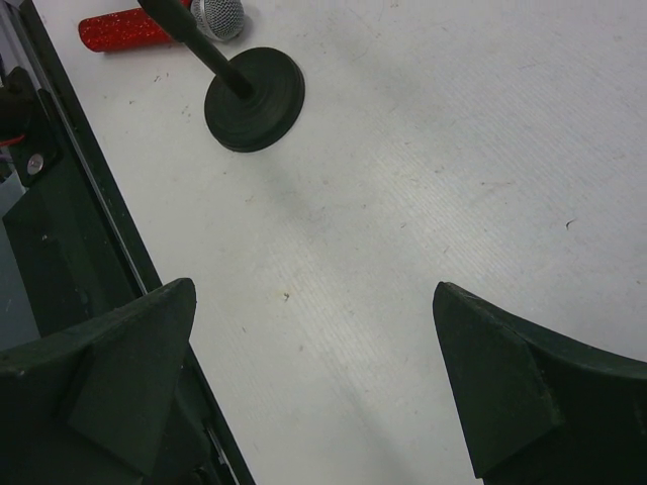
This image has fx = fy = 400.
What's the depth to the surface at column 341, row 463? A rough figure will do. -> 30 cm.
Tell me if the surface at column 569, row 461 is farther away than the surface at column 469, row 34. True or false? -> False
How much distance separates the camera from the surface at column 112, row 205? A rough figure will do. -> It's 46 cm away.
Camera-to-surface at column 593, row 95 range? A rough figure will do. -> I'd estimate 29 cm.
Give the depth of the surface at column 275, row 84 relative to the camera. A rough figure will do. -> I'd say 38 cm.
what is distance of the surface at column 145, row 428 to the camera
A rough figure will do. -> Roughly 11 cm from the viewpoint.
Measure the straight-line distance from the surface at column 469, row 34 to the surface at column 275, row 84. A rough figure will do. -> Estimated: 18 cm.
